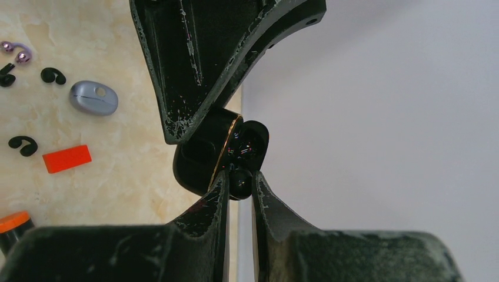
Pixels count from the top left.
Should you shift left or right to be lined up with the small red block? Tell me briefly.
My answer: left.

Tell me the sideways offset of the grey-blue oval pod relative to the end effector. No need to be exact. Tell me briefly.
About 21 cm left, I think.

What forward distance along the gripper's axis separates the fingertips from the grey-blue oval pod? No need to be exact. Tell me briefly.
20 cm in the pointing direction.

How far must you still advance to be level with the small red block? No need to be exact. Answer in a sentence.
It's 12 cm.

